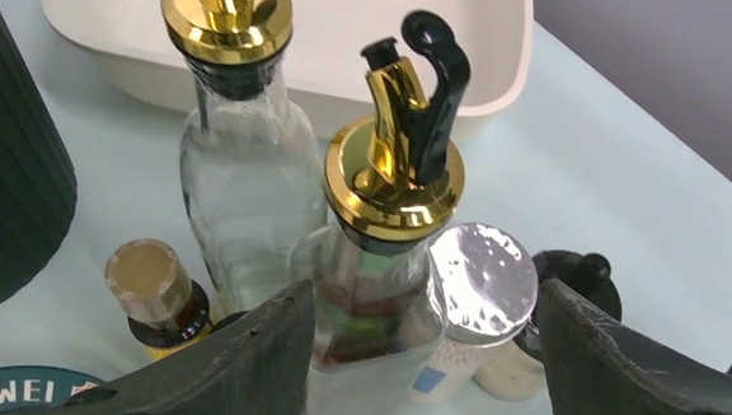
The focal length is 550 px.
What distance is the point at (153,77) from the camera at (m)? Roughly 0.405 m.
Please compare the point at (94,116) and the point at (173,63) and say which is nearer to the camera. The point at (173,63) is the nearer one.
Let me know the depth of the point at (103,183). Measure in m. Approximately 0.425 m.
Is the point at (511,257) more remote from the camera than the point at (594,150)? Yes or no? no
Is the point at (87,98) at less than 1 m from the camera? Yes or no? yes
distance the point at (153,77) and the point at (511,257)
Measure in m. Just about 0.288 m.
